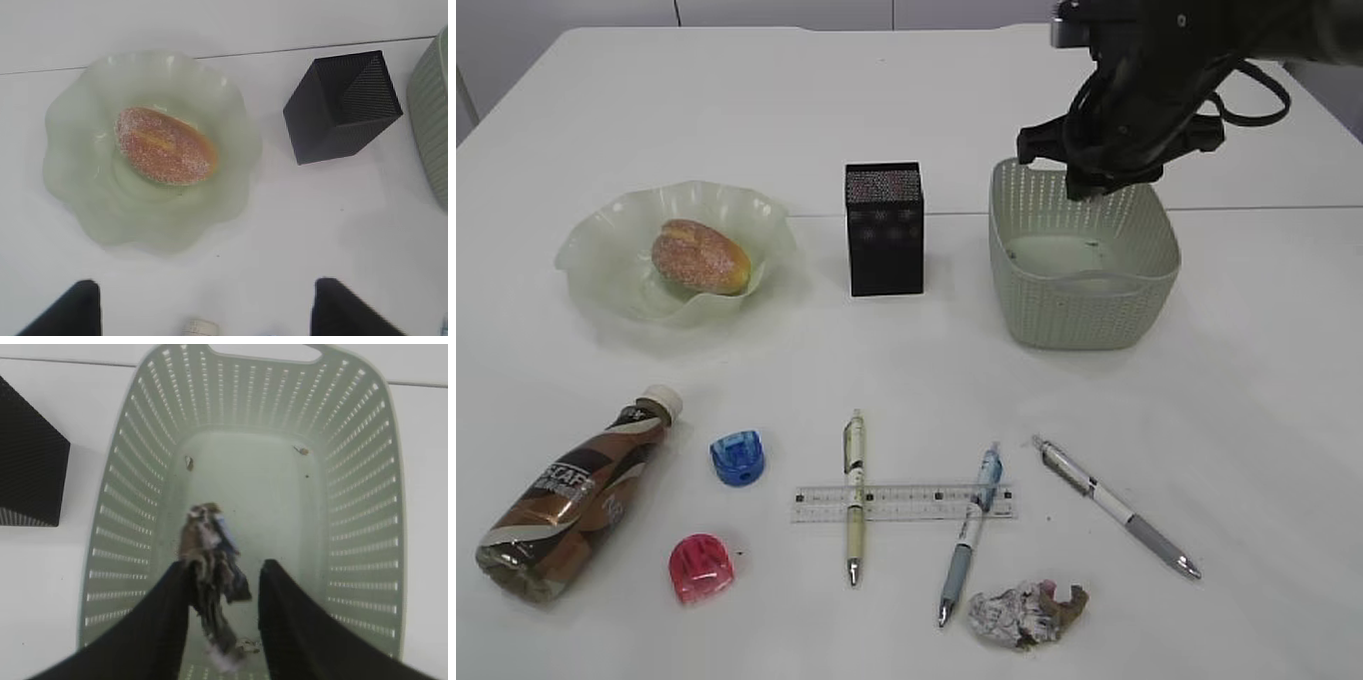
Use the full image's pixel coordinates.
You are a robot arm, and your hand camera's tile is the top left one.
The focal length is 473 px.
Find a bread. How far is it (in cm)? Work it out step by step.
Pixel: (166, 145)
Opposite edges: (115, 128), (212, 171)
Span in the image = sqrt((212 - 115)^2 + (171 - 128)^2) = 106 px
Real span: about 10.9 cm
Distance from the camera = focal length * real span / span in the image = 473 * 10.9 / 106 = 48.6 cm
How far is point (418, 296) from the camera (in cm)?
51.0
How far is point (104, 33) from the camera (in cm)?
56.8
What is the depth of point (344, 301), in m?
0.104
